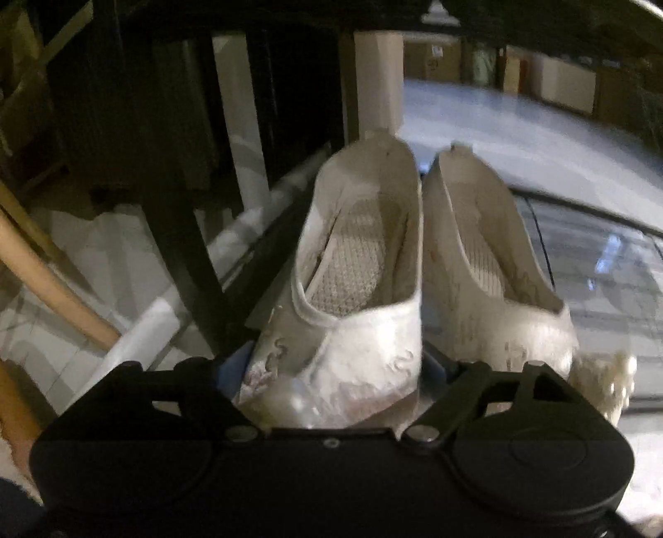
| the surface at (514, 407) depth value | 5.9 centimeters |
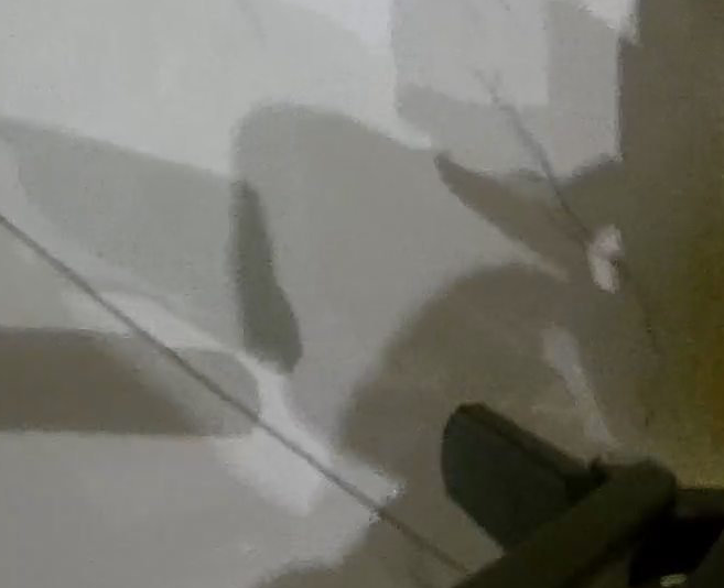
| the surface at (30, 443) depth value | 16.8 centimeters |
